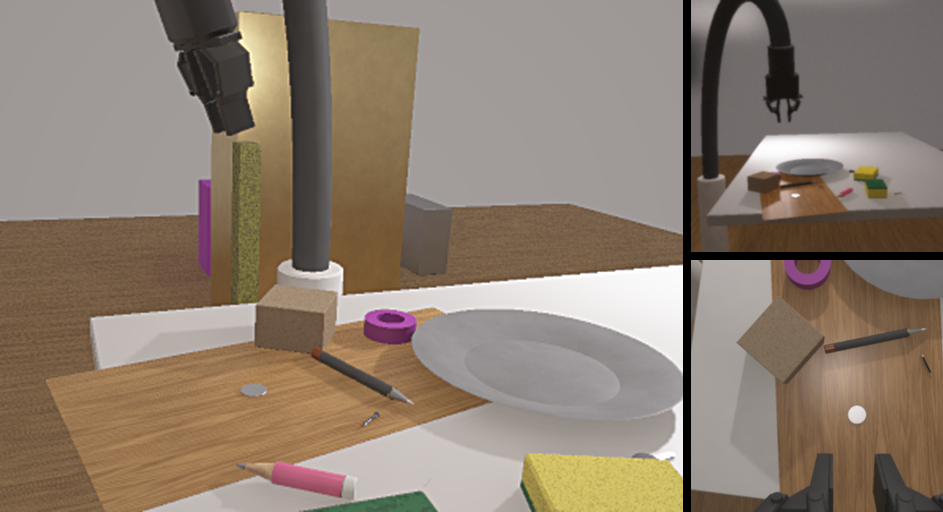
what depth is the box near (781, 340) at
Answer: Approx. 33.1 cm
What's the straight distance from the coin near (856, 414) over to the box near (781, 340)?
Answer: Approx. 13.3 cm
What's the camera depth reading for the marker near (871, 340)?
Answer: Approx. 36.4 cm
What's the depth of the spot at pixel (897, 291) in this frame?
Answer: Approx. 35.4 cm
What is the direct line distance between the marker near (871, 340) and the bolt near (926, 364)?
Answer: Approx. 7.8 cm
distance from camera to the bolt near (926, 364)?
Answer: Approx. 37.0 cm
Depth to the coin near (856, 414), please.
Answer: Approx. 37.2 cm
